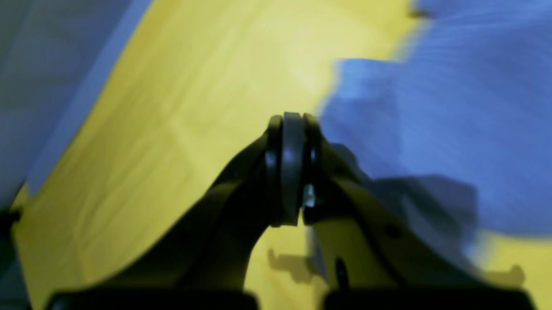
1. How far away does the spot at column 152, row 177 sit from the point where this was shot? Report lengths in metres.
0.345 metres
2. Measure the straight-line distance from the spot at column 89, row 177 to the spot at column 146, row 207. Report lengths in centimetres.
15.8 centimetres
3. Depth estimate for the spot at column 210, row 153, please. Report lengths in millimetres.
297 millimetres
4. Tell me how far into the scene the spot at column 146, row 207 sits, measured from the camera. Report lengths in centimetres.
34.4 centimetres
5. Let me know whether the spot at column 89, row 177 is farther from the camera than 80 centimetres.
No
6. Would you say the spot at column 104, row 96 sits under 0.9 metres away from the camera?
Yes
